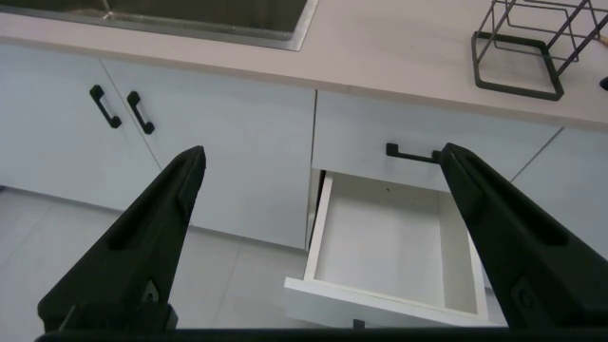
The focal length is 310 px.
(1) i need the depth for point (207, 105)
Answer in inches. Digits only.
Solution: 21.6
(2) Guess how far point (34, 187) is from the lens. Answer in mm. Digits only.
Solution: 1006
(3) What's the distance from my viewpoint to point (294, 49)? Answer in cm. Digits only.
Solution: 49.6
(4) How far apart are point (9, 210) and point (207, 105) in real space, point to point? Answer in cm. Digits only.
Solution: 105.6
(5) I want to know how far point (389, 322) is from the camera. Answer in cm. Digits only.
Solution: 50.5
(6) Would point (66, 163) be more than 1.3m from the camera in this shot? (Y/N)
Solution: N
